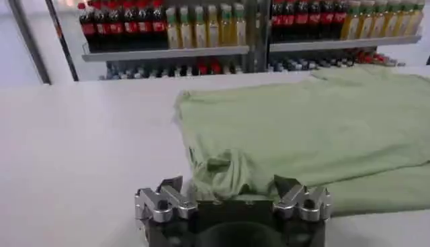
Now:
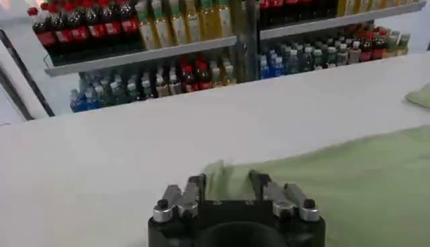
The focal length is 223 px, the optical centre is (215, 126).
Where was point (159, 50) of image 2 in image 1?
[181, 50]
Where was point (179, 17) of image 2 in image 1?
[202, 24]
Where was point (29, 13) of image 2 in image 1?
[79, 7]
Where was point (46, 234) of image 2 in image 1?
[112, 131]
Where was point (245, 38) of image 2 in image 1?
[256, 50]
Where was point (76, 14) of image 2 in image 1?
[116, 12]
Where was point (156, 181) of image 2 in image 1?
[180, 115]
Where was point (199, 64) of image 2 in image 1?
[214, 67]
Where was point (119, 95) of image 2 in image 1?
hidden
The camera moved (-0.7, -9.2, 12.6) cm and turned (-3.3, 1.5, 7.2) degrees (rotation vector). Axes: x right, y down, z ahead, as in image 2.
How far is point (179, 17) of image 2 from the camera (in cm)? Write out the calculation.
Same point in image 1: (202, 24)
Lens distortion: small
Corrected for the turn = (202, 24) rotated by (3.3, -1.5, -7.2) degrees = (182, 11)
Parallax in y = 11 - 17 = -6 px, too small to triangulate
Depth by eye ≈ 98.8 cm
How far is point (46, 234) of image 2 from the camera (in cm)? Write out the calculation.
Same point in image 1: (112, 131)
Lens distortion: small
Corrected for the turn = (112, 131) rotated by (3.3, -1.5, -7.2) degrees = (106, 132)
Parallax in y = 132 - 234 = -102 px
Pixels from centre = 132 - 126 = 6 px
Depth = (focal length * move down - pixels from centre * move ahead) / parallax = (223 * (-9.2) - 6 * 12.6) / (-102) = (-2051.6 - 75.6) / (-102) = -2127.2 / (-102) = 20.9 cm
